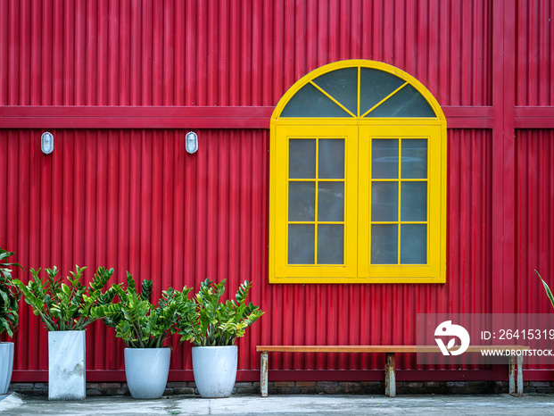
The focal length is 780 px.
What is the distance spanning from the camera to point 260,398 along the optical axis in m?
8.48

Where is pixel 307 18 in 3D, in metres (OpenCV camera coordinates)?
(0.35, -2.20, 9.06)

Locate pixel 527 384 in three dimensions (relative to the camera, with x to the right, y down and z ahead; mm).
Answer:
(2893, 2033, 8997)

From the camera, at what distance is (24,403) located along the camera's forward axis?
26.7 ft

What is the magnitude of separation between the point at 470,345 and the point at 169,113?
435 centimetres

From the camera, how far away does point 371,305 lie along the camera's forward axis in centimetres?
893

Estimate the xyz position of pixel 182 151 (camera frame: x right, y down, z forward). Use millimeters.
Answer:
(-1091, -654, 8990)

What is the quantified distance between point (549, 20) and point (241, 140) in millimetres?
3889

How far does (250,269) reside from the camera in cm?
894

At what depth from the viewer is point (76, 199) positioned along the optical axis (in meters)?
8.94

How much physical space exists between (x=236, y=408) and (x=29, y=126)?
3.98 m

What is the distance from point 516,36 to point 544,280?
2.88 meters

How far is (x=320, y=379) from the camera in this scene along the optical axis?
885cm

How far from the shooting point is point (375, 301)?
29.3 ft

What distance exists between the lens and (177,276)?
8.91 meters

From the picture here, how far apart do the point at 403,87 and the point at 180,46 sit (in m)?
2.63

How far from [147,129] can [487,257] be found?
4203mm

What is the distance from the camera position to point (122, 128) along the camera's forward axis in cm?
895
